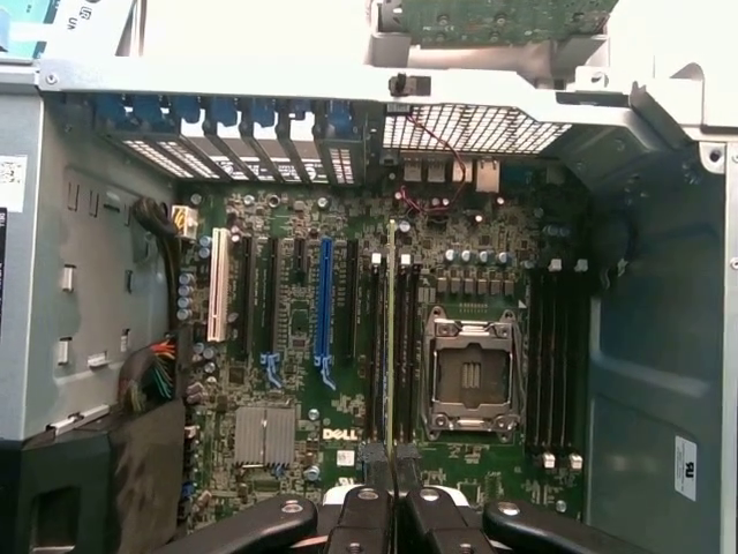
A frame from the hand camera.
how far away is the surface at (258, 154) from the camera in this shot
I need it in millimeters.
286
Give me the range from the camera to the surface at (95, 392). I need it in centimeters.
26.5
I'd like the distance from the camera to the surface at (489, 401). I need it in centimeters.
35.3
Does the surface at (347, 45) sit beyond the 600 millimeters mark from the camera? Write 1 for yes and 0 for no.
0
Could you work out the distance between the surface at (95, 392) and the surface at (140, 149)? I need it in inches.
5.9
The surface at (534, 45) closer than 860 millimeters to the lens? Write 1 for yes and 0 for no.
1
